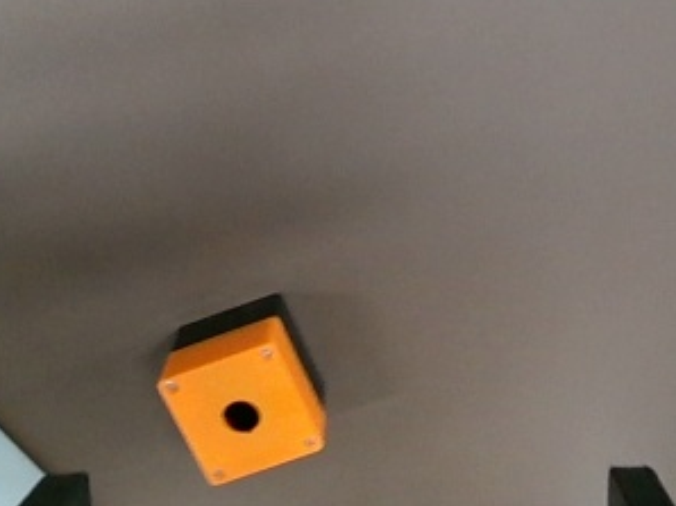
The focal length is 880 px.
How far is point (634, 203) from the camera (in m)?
0.547
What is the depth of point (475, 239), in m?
0.549
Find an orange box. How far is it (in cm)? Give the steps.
Location: (239, 386)
Edges: (215, 314), (267, 469)
Apparent size = √((267 − 215)² + (469 − 314)²) = 163 px
Physical size ≈ 9.9 cm
Depth = focal length × physical size / apparent size = 880 × 9.9 / 163 = 53.4 cm
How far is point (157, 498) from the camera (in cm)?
59.7
